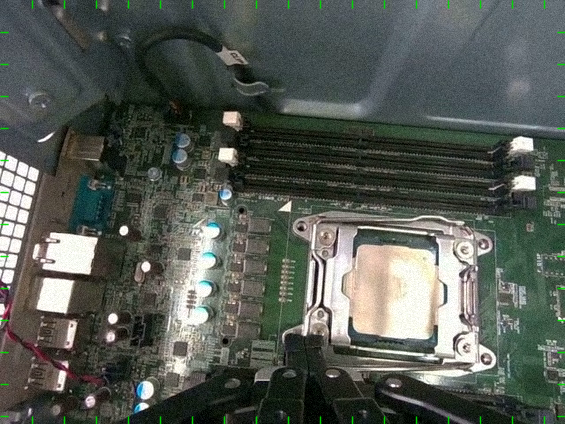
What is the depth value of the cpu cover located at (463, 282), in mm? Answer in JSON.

{"value_mm": 170}

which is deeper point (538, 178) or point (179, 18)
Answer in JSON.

{"value": "point (538, 178)"}

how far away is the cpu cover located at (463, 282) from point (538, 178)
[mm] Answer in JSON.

{"value_mm": 74}

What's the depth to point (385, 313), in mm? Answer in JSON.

{"value_mm": 165}

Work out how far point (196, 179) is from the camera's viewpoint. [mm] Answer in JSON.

{"value_mm": 188}

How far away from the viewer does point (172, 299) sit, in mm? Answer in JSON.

{"value_mm": 175}

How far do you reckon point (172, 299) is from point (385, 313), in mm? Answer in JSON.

{"value_mm": 104}

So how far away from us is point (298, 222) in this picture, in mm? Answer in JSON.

{"value_mm": 181}

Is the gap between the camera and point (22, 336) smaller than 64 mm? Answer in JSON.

{"value": false}

